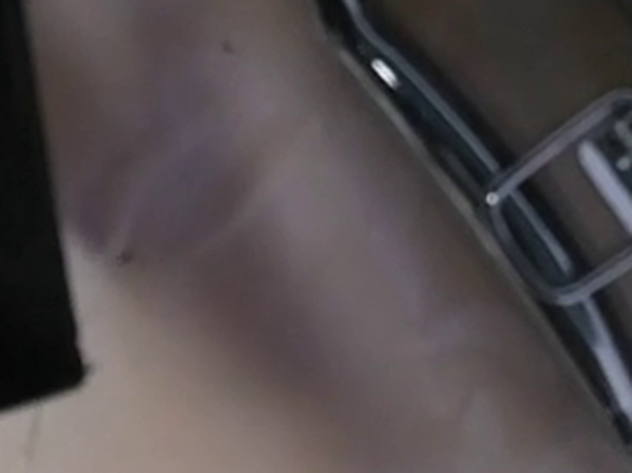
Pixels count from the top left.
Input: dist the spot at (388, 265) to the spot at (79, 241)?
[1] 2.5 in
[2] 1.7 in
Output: [2] 1.7 in
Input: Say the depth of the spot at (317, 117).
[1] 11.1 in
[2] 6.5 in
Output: [2] 6.5 in
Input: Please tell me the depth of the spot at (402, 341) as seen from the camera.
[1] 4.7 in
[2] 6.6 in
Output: [2] 6.6 in
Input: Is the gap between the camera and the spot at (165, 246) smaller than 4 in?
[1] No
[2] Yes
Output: [1] No
